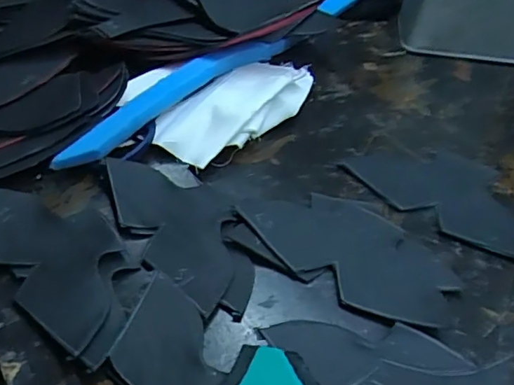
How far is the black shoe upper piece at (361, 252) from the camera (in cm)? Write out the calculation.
Opposite edges: (241, 201), (442, 327)
Actual size ≈ 18.8 cm
Size in the image = √((442 - 241)² + (327 - 201)²) = 237 px
Focal length ≈ 520 px
Distance = focal length × actual size / size in the image = 520 × 18.8 / 237 = 41.2 cm
